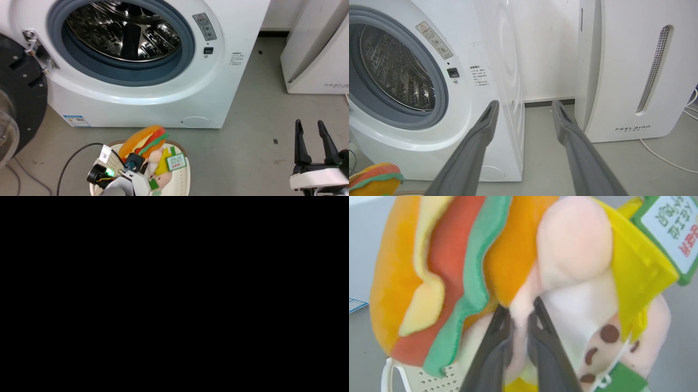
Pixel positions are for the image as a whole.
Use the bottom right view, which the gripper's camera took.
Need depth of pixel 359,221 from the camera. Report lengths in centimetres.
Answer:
Roughly 27.3 cm.
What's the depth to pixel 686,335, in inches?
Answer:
Estimated at 15.5 in.
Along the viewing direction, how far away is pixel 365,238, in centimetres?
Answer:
The depth is 30.1 cm.
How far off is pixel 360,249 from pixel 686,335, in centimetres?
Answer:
They're about 56.7 cm apart.
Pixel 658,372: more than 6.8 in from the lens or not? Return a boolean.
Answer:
True
